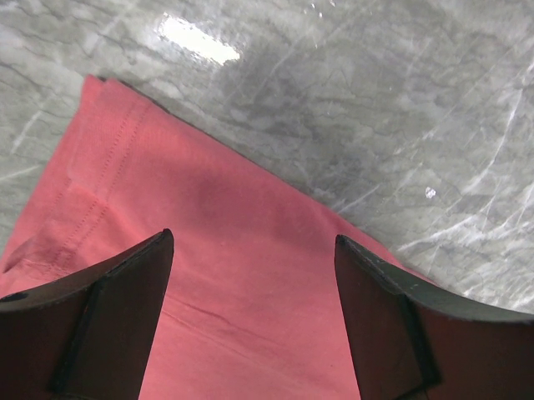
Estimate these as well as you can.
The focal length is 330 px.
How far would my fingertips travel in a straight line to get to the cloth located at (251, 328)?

4.3 inches

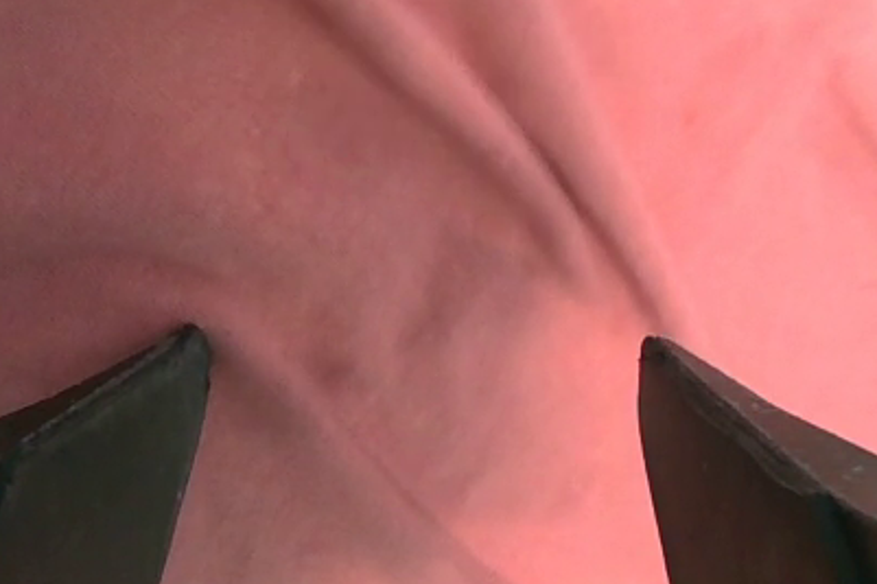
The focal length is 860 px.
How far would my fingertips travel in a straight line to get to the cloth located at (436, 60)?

2.1 inches

